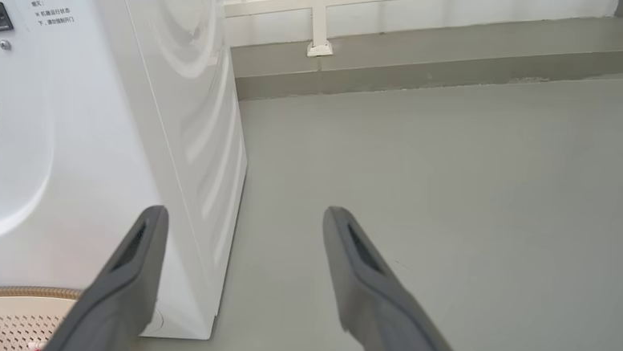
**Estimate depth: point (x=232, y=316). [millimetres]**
600mm

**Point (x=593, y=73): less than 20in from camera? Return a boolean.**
false

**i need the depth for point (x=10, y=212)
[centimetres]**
40.0cm

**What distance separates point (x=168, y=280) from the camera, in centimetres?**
45.1cm

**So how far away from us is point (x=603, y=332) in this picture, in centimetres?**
58.6cm

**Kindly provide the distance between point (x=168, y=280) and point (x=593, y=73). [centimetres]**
121.2cm

